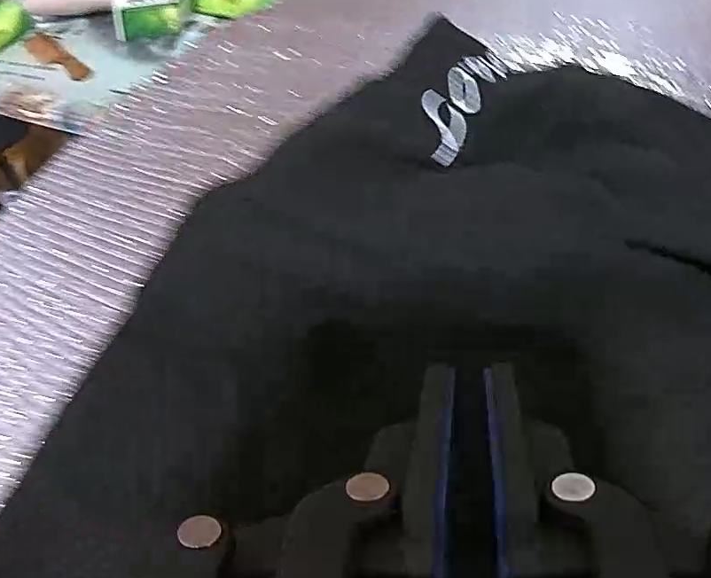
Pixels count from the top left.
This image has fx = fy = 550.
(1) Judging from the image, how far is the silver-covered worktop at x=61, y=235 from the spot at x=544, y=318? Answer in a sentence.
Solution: The vector from the silver-covered worktop at x=61, y=235 to the spot at x=544, y=318 has a length of 7.3 inches.
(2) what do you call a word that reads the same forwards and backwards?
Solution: it's called a palindrome, like "level".
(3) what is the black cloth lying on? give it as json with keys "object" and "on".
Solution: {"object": "black cloth", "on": "shiny silvery surface"}
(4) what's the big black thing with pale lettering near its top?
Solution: a piece of black fabric, maybe clothing
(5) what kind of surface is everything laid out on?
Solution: a shiny, silvery ridged surface
